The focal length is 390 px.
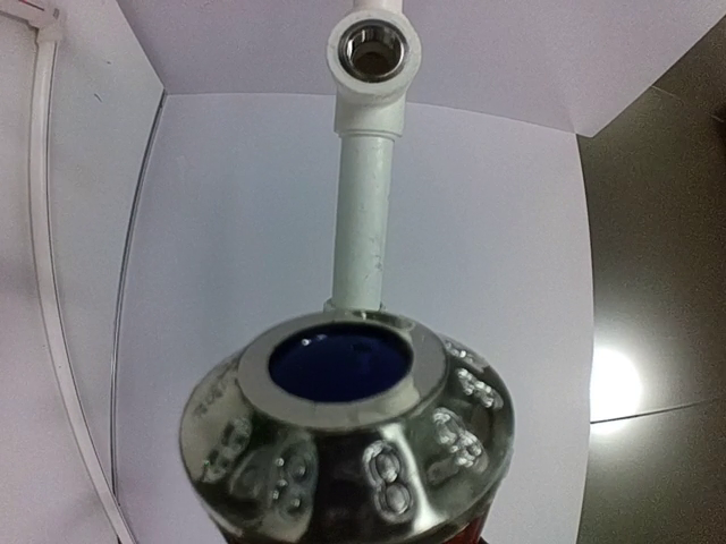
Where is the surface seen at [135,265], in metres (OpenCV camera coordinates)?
(-0.412, -0.014, 0.658)

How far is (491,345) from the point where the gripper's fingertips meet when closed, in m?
0.654

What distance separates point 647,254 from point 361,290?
3.102 ft

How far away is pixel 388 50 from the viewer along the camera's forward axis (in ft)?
0.457

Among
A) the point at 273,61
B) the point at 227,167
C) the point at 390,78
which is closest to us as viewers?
the point at 390,78

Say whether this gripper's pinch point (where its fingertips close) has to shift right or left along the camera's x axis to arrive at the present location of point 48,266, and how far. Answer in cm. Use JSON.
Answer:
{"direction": "left", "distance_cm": 39.6}

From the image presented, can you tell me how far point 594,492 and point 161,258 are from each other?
1.039m

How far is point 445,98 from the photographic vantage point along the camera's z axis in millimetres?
741

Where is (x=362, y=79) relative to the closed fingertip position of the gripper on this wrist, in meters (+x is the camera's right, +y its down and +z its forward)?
(0.001, -0.127, 0.048)

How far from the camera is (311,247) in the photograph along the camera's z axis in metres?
0.693

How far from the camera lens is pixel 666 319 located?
0.769 meters

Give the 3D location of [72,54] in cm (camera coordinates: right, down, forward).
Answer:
(-37.8, -29.2, 37.1)

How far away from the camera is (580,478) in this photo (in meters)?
0.661

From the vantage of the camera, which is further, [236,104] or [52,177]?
[236,104]

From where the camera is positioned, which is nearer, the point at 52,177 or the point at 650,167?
the point at 52,177

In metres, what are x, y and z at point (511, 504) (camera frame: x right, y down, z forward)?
(0.309, 0.459, 0.638)

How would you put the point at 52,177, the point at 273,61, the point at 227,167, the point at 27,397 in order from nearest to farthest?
1. the point at 27,397
2. the point at 52,177
3. the point at 273,61
4. the point at 227,167

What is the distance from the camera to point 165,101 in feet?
2.373

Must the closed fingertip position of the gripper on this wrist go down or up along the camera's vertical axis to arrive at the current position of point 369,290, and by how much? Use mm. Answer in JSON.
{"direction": "up", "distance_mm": 43}

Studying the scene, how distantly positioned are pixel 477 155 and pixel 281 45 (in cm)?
44.2

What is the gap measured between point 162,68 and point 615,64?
0.870 metres

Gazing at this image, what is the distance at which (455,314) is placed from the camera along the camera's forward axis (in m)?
0.694

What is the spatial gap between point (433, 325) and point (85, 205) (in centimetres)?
60.9

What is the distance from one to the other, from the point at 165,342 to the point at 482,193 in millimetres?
669

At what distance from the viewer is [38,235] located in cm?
37.2

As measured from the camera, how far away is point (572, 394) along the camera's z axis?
69.2 cm
